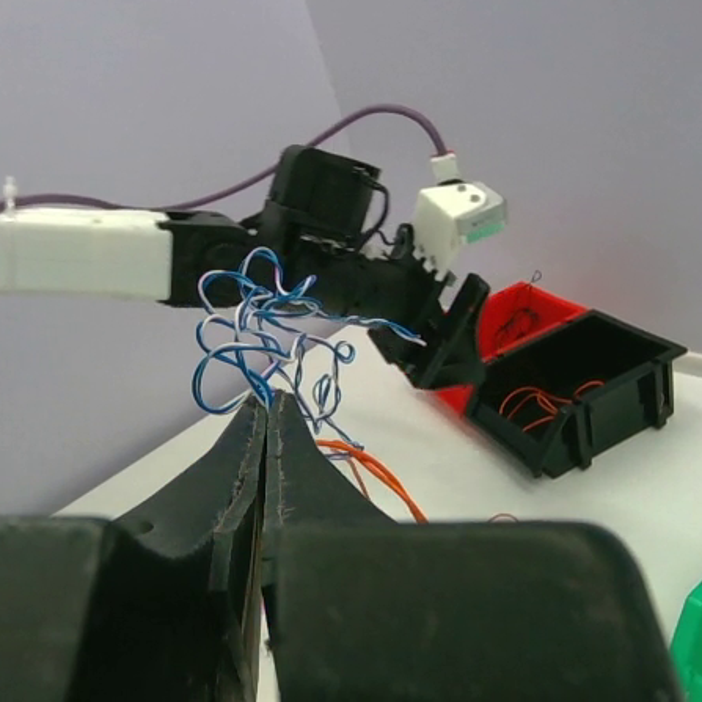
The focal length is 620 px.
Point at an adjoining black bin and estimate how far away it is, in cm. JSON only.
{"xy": [592, 349], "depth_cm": 66.6}
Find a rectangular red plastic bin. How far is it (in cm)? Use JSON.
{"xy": [519, 313], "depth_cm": 76.7}
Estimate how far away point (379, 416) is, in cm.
75.8
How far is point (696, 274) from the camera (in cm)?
63.9
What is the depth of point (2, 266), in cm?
38.2
